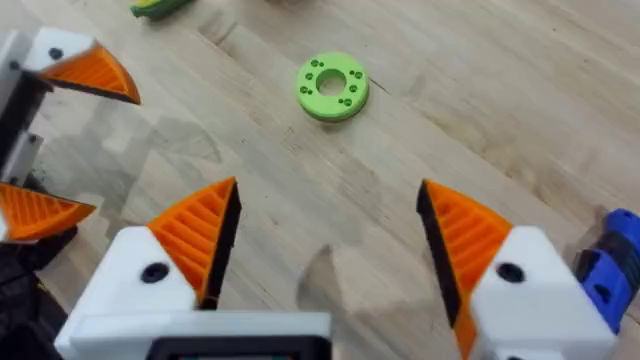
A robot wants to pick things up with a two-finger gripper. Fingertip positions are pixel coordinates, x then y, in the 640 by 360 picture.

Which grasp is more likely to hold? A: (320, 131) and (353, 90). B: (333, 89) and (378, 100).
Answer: B

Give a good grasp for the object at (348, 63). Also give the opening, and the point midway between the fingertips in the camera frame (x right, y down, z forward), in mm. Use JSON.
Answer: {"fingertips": [[304, 57], [336, 93]], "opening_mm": 69, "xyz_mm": [-5, -127, 467]}

